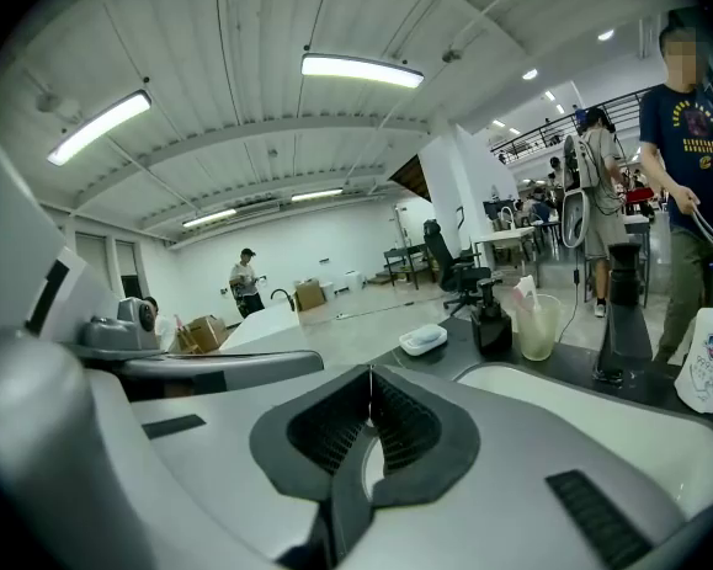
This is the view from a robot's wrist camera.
What is the depth value of the surface at 238,222, in m? Looks like 4.32 meters.
how far the surface at 362,254 from the surface at 222,179
(in m) About 3.91 meters apart.
How far away does the surface at 345,333 sit from the point where this was shot, in m? Roughly 2.54 meters from the viewpoint.
